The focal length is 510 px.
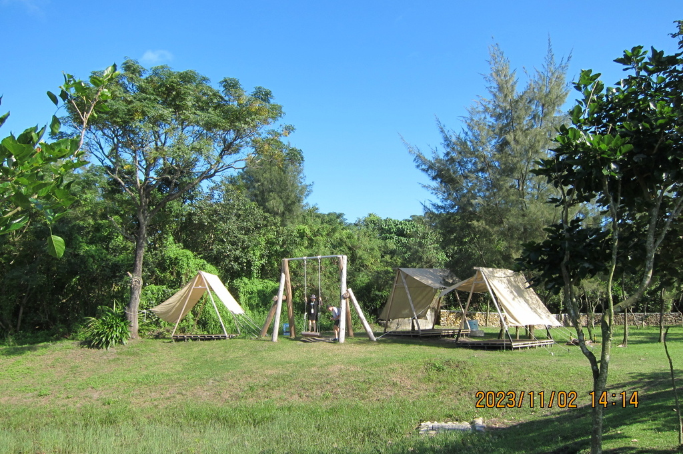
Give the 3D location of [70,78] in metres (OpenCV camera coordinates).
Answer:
(-2.01, -1.10, 3.75)

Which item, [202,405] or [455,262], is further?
[455,262]

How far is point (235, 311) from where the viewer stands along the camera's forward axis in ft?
51.8

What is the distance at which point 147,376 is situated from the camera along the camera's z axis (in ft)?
37.4

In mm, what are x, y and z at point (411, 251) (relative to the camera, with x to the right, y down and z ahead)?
(3490, 1224, 25094)

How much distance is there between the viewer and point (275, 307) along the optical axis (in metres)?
15.3

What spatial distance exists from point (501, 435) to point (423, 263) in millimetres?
17687

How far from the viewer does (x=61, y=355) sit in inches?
529

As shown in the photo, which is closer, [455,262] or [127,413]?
[127,413]

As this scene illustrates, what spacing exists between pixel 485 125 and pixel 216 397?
12.3m

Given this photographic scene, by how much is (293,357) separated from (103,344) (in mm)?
5671

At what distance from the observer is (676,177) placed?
15.6 ft

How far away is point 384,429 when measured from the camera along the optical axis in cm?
770

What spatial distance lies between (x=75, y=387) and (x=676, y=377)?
11.9 meters

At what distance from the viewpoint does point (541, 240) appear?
49.6ft

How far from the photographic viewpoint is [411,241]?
25484 mm

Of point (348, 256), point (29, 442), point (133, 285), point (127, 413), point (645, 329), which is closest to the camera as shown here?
point (29, 442)

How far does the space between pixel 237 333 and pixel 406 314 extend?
18.8 feet

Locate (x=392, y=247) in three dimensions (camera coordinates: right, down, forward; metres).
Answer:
(2.89, 1.14, 28.70)

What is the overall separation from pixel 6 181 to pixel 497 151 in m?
15.4

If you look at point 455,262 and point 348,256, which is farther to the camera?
point 348,256

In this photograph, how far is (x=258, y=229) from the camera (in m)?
23.3

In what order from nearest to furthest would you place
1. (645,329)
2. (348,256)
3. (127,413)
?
1. (127,413)
2. (645,329)
3. (348,256)
